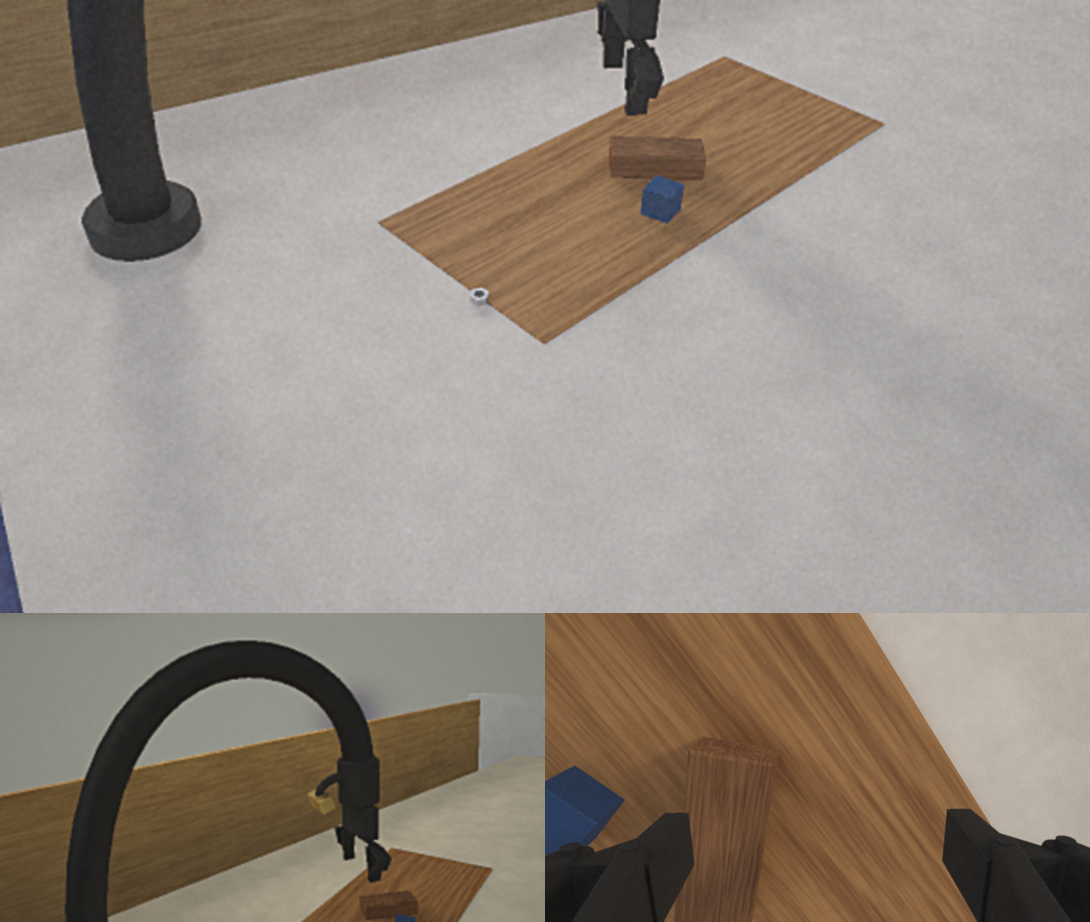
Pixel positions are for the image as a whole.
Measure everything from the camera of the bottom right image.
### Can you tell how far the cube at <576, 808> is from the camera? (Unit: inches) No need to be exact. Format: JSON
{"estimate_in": 7}

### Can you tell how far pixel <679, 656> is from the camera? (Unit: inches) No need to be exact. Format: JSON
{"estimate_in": 7}

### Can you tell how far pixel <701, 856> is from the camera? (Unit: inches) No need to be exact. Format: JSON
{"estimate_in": 7}

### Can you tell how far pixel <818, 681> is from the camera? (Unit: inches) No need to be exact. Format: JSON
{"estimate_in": 7}

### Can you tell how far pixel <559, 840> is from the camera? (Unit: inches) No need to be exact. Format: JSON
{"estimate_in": 7}

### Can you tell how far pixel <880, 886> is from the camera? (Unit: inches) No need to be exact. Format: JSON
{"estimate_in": 8}

